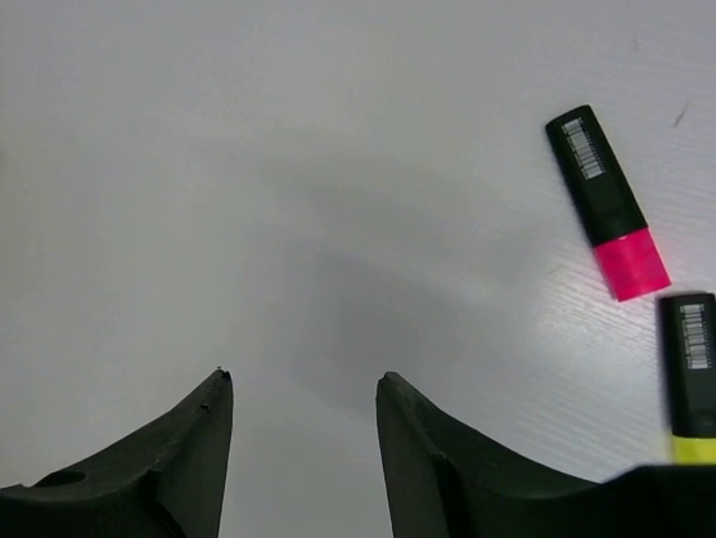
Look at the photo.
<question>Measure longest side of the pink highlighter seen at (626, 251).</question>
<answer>104mm</answer>
